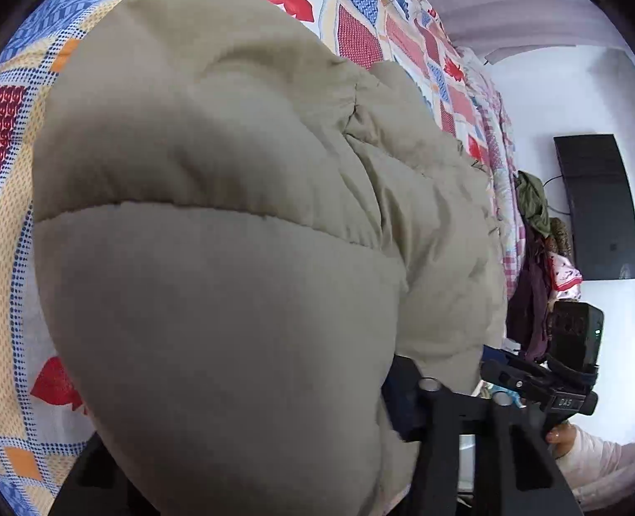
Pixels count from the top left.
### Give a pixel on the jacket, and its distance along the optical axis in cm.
[214, 297], 5.4 cm

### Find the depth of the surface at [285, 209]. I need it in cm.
About 7.4 cm

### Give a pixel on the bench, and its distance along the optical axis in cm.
I can't spot any bench.

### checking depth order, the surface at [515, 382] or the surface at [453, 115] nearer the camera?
The surface at [515, 382]

